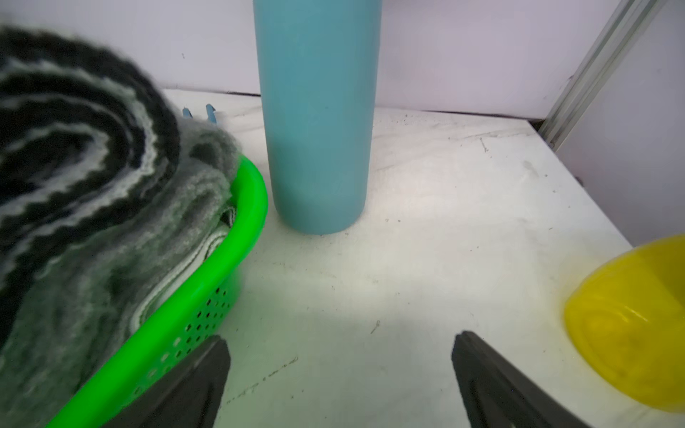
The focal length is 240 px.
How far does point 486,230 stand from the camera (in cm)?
25.7

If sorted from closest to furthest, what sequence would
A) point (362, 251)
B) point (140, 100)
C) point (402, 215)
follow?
point (140, 100), point (362, 251), point (402, 215)

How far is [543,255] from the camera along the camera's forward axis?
240 mm

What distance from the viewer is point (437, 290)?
0.210 meters

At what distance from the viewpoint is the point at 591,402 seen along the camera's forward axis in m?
0.162

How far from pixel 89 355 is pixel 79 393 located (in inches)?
1.60

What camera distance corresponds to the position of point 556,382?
0.553 feet

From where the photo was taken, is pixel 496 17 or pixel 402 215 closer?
pixel 402 215

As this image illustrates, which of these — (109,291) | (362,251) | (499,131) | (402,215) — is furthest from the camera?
(499,131)

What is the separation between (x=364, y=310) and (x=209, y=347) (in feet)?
0.428

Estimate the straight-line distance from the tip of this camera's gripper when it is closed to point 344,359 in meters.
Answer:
0.092

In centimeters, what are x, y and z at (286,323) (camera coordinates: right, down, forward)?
(-4.1, 8.2, 18.7)

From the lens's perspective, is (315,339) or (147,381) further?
(315,339)

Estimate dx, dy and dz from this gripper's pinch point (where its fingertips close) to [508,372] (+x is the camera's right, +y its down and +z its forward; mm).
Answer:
(50, -5, -23)

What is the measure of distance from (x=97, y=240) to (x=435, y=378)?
20.5 cm

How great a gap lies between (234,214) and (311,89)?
0.090 meters

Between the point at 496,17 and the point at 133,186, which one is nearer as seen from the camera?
the point at 133,186

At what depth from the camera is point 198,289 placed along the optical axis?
0.108 metres

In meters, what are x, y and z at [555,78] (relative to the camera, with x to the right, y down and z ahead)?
(0.358, -0.202, 0.394)

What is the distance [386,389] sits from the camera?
6.39 inches

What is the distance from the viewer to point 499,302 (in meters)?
0.206

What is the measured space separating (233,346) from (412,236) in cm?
18.2

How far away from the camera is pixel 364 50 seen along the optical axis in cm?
15.7

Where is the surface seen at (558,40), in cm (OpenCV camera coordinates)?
(33.3, -23.9, 36.1)

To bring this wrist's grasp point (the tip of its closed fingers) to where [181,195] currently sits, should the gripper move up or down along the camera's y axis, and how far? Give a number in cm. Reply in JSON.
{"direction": "up", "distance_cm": 5.7}

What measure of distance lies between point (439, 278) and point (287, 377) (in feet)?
0.479

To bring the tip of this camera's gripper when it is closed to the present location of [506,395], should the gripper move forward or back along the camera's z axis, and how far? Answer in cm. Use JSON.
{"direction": "back", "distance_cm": 2.4}
